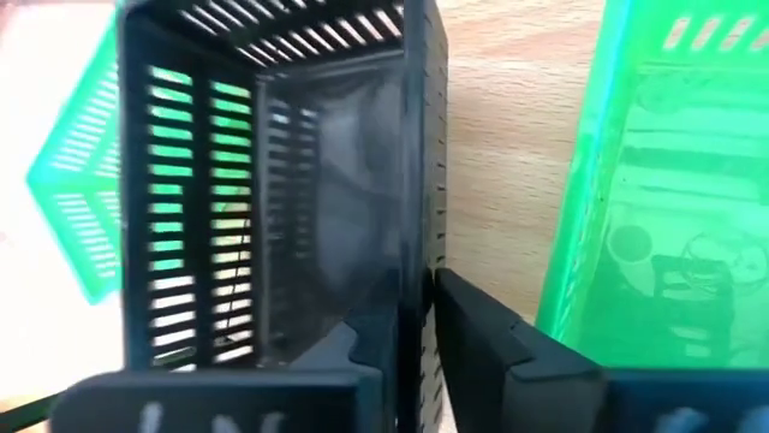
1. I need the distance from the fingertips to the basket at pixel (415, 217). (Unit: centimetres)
approximately 2.5 centimeters
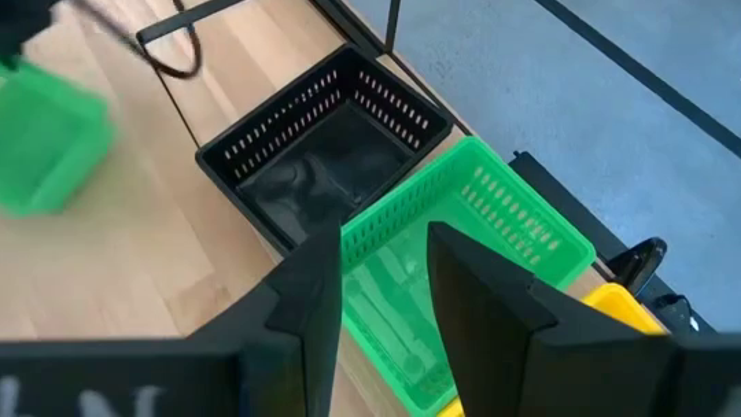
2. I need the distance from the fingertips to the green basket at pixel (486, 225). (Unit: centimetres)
approximately 25.9 centimeters
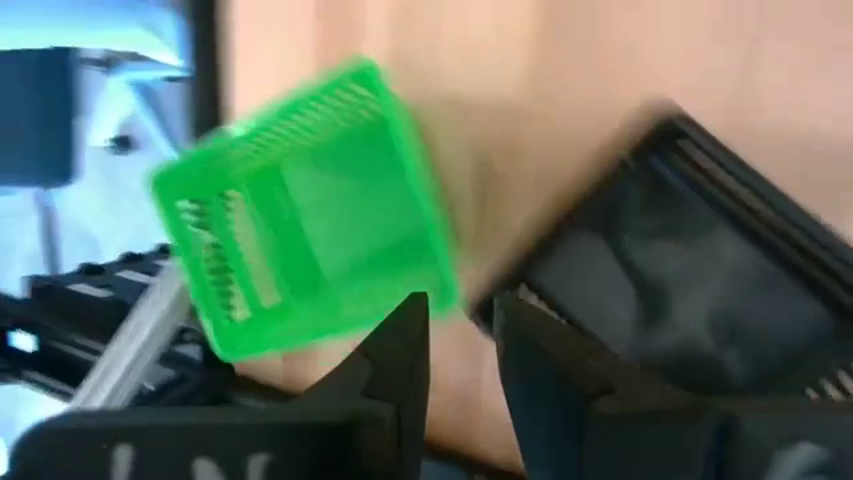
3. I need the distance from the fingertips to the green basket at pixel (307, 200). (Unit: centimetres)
approximately 18.2 centimeters
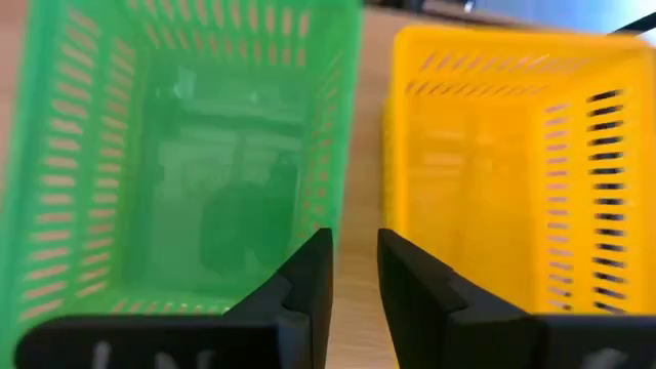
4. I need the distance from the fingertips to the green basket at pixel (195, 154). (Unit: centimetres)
approximately 11.1 centimeters
